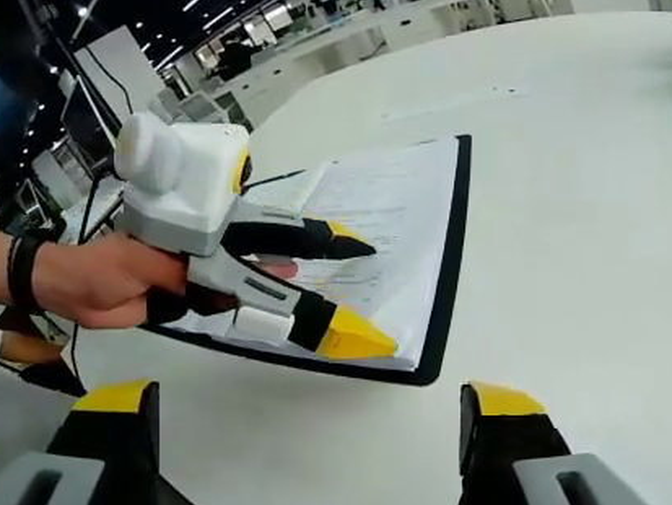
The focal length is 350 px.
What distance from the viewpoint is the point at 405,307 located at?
0.24 meters

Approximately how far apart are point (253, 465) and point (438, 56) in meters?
0.90

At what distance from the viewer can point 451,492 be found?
14.3cm

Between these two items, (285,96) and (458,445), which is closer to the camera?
(458,445)

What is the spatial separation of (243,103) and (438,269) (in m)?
3.05

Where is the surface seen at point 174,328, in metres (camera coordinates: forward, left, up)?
(0.365, 0.187, -0.091)

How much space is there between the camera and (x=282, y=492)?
18.0 centimetres

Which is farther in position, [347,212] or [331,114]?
[331,114]

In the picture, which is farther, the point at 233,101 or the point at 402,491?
the point at 233,101

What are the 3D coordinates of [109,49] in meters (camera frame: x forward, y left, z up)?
(3.344, 3.047, 2.796)

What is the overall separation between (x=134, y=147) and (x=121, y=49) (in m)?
5.19

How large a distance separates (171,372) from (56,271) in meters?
0.18

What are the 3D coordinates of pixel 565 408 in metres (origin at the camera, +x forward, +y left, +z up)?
(0.146, -0.130, -0.087)

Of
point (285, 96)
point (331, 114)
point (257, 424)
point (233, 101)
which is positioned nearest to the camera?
point (257, 424)

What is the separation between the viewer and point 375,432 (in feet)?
0.63

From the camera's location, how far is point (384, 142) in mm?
482

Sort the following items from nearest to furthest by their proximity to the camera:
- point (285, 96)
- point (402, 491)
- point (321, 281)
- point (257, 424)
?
point (402, 491) < point (257, 424) < point (321, 281) < point (285, 96)

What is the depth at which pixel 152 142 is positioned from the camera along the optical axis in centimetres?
14.5

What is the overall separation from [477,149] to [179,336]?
1.329 feet

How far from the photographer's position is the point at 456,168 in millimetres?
354

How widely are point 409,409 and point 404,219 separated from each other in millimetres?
181

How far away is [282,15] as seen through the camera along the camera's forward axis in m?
4.57

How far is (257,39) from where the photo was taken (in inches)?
184.41
